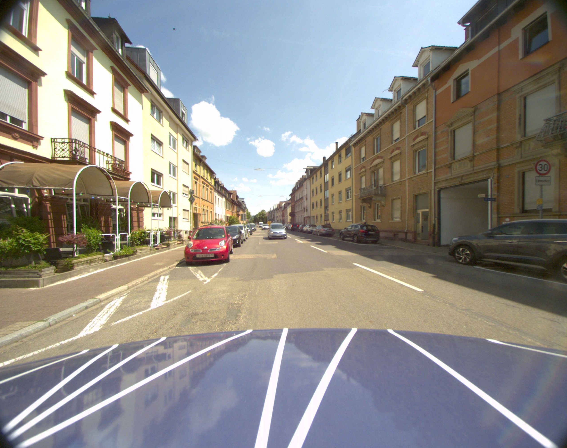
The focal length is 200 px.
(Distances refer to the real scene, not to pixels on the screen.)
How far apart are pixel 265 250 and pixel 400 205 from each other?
1199 centimetres

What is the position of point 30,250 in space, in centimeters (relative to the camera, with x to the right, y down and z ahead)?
(-639, 67, 522)

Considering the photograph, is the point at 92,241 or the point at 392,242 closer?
the point at 92,241

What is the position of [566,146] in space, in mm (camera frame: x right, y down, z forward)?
(9564, -2599, 6781)

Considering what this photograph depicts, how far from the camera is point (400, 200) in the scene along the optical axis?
16.7 m

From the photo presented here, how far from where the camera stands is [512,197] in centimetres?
916

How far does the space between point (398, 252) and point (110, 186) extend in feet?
45.8

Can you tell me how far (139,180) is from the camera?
14356 millimetres

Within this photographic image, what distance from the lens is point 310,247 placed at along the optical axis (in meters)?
13.1

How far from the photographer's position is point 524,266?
5.68 m

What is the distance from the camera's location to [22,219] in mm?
7787

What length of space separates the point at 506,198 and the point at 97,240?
17020mm

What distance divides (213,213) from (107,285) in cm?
3099

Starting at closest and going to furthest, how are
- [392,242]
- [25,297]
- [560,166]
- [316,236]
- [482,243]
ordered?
[25,297], [482,243], [560,166], [392,242], [316,236]

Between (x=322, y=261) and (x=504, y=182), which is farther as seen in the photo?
(x=504, y=182)

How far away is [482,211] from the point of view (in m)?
13.1

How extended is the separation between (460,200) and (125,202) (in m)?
19.7

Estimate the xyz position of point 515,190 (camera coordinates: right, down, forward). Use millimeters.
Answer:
(10449, -1489, 9042)

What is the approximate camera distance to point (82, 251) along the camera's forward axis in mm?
6171

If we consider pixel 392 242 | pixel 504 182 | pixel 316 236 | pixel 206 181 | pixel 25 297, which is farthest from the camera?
pixel 206 181

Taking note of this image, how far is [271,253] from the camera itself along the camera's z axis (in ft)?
36.8

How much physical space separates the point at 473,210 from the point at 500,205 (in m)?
3.91

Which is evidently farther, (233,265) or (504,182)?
(504,182)
